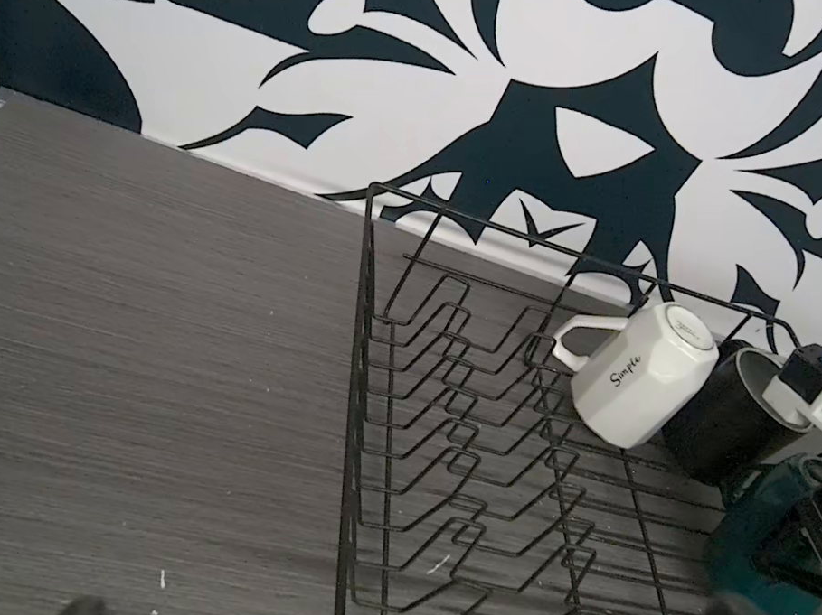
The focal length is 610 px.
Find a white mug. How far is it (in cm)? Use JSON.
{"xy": [653, 364], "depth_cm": 49.2}
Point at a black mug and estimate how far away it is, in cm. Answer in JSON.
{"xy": [725, 432], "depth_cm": 52.1}
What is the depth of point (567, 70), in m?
0.588
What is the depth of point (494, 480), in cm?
49.7
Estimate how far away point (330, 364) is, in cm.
51.7
